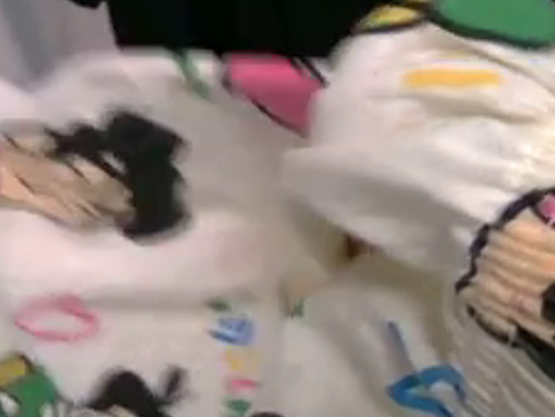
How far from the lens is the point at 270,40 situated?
630mm

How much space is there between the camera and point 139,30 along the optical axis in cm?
67.3

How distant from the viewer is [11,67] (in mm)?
1438

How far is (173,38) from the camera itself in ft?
2.179
